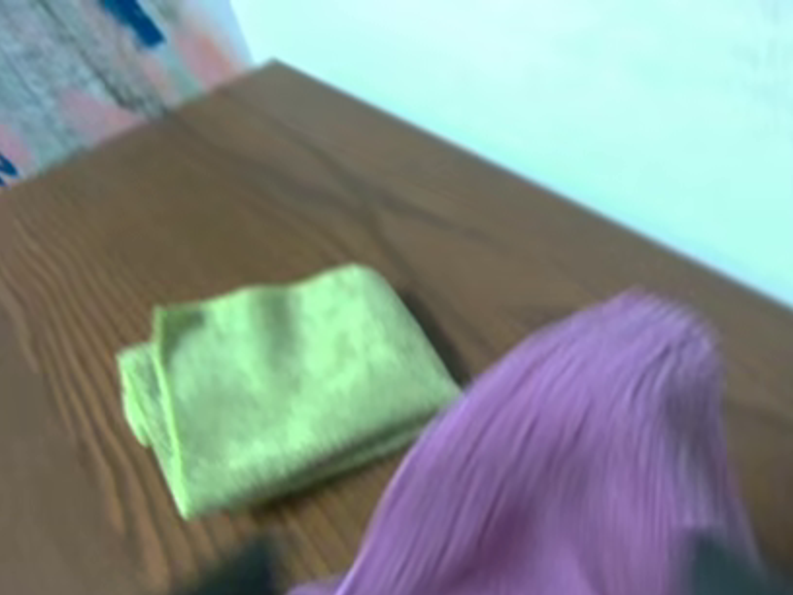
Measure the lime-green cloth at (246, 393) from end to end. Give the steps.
True span ≈ 15.7 cm
Edge pixels: (130, 425), (430, 344)
Span in pixels = √((430 - 130)² + (425 - 344)²) = 311 px
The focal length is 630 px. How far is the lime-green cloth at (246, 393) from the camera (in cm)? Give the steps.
Distance from the camera = focal length · true span / span in pixels = 630 · 15.7 / 311 = 31.8 cm
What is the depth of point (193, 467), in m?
0.293
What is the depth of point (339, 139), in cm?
56.3
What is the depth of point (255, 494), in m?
0.295
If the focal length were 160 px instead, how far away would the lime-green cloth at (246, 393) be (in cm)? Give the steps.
Distance from the camera = focal length · true span / span in pixels = 160 · 15.7 / 311 = 8.1 cm
